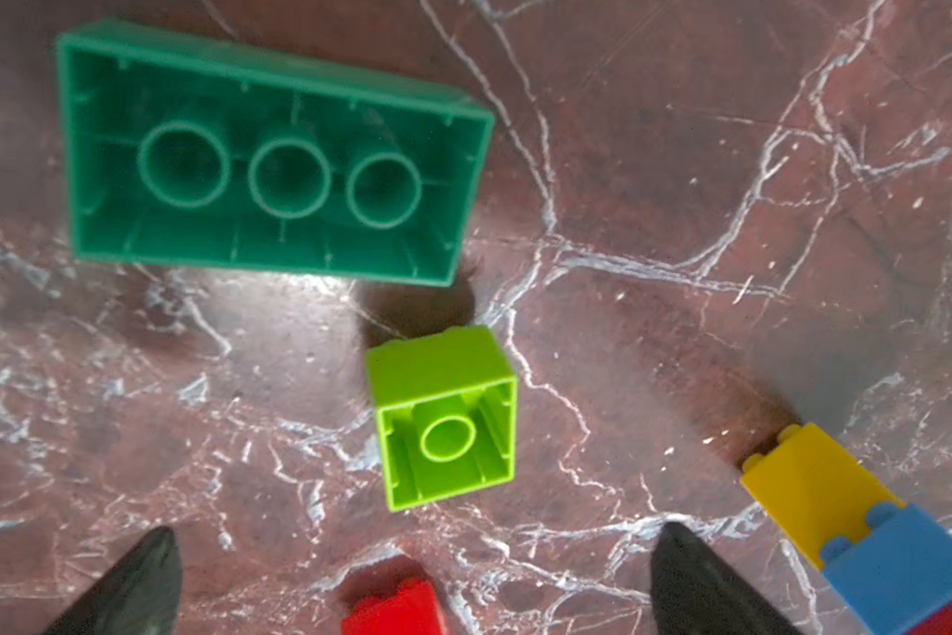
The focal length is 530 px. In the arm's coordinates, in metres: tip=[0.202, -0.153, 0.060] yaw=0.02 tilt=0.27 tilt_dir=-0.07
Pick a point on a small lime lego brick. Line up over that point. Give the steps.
Small lime lego brick: at (441, 378)
Going straight down, the gripper lands at: (387, 440)
Offset right in the picture ≈ 0.013 m
Offset up in the picture ≈ 0.012 m
Picture right, in the arm's axes = (cos(yaw), sin(yaw)) = (cos(0.02), sin(0.02)) = (1.000, 0.020)
Picture up, in the arm's axes = (-sin(yaw), cos(yaw)) = (-0.020, 1.000)
Move = offset right × picture right + offset up × picture up = 0.013 × (1.000, 0.020) + 0.012 × (-0.020, 1.000) = (0.013, 0.012) m
New position = tip + move = (0.202, -0.153) + (0.013, 0.012) = (0.215, -0.141) m
Distance to move = √(0.013² + 0.012²) = 0.018 m
Already lined up (within 0.02 m)? 0.018 < 0.02, so yes
